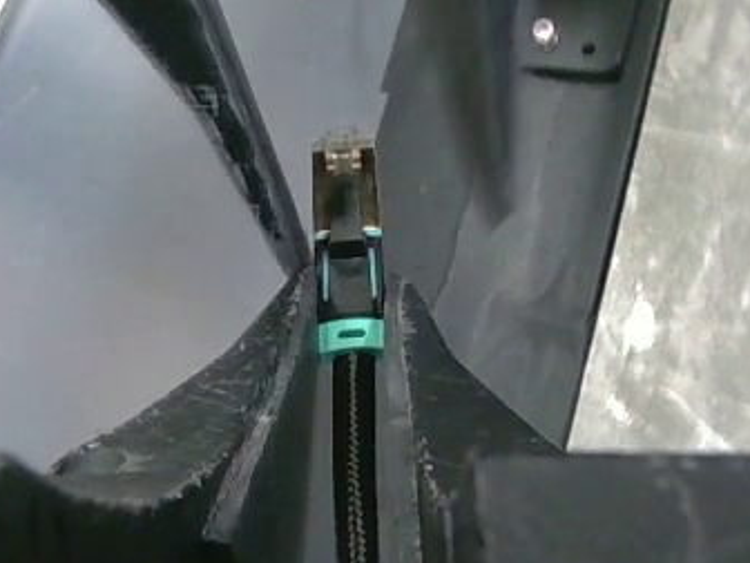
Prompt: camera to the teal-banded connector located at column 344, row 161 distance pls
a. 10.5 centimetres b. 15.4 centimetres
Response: b

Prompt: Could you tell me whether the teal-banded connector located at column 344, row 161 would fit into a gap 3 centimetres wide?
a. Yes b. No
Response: a

